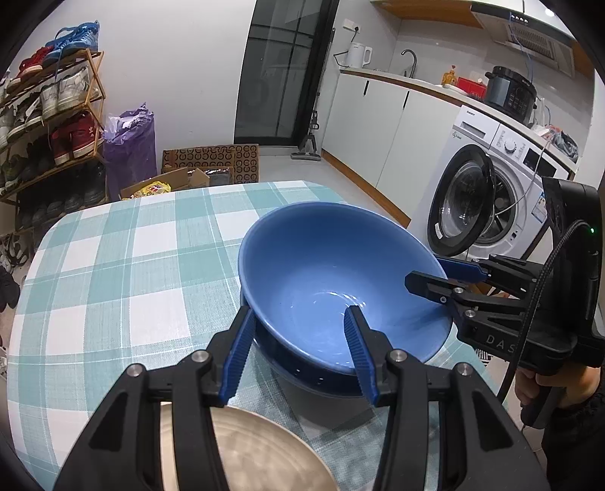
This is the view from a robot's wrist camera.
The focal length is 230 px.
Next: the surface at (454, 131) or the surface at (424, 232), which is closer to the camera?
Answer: Looks like the surface at (454, 131).
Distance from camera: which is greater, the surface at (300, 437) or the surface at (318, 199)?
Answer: It would be the surface at (318, 199).
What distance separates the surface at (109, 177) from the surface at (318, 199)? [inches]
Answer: About 30.7 in apart.
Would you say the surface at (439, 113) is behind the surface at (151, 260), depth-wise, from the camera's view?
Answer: yes
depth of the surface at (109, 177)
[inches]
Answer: Roughly 24.3 in from the viewpoint.
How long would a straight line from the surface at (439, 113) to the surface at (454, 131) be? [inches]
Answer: Just about 8.7 in.
